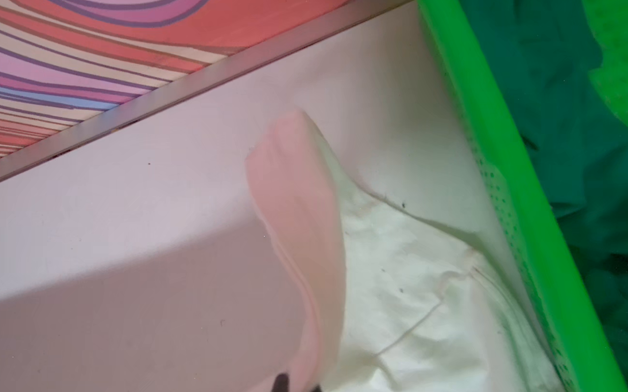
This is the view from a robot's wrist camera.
(1) Pick the nearer of the green basket @ <512, 199> and the dark green t-shirt @ <598, 218>.
Solution: The green basket
(2) Pick the nearer of the point at <438, 350> and the point at <335, 20>.
Solution: The point at <438, 350>
(3) Compute the depth of the point at <265, 103> in camera coordinates. No need to be exact.
Solution: 11 inches
(4) How far from the camera would you say the point at <15, 31> is? No need to be exact.
Solution: 9 inches
(5) The point at <67, 367> — depth? No need to be exact.
Solution: 9 inches
(6) What is the depth value of the point at <118, 209>? No need to be exact.
Solution: 10 inches
(7) How far away does the point at <182, 167> sit from the point where this was shot? No need to be exact.
Solution: 10 inches
(8) how far away is the green basket @ <512, 199> from the dark green t-shirt @ <598, 218>
No need to be exact.
Solution: 3 inches
